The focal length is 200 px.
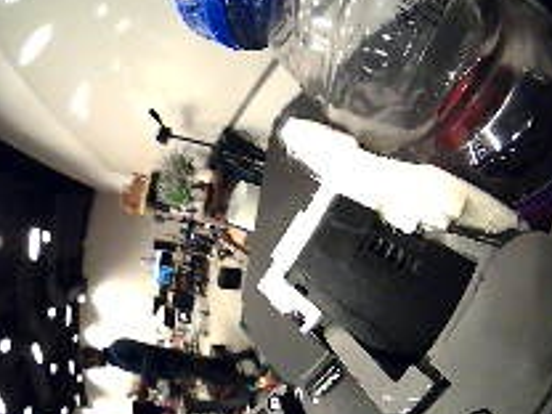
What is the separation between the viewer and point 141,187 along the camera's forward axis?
2.036m

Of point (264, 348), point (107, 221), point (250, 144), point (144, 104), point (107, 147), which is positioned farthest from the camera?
point (107, 221)

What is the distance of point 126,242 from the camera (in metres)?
4.653

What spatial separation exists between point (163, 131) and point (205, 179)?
527 millimetres

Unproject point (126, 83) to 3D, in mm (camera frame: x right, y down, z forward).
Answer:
(-648, -572, 657)

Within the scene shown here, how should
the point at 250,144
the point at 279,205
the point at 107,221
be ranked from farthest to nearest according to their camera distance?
the point at 107,221, the point at 250,144, the point at 279,205

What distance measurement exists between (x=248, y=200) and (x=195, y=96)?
634 millimetres

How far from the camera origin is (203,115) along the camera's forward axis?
924mm

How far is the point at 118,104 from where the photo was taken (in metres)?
0.807

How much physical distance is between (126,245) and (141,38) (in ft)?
19.274

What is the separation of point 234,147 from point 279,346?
97.5 centimetres

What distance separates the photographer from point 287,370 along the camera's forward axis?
0.389 metres

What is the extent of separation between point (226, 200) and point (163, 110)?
2.416 ft

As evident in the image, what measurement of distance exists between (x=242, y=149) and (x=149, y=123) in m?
0.602

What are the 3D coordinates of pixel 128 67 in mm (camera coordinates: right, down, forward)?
(-562, -575, 566)

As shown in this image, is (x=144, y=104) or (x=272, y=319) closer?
(x=272, y=319)

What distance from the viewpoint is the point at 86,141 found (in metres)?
1.272

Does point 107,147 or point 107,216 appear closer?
point 107,147

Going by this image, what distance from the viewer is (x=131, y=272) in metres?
4.582

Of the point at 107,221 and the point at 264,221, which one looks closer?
the point at 264,221

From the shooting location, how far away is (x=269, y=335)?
19.21 inches

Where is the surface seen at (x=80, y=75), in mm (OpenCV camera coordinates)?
(-864, -632, 539)

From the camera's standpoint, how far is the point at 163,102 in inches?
31.95
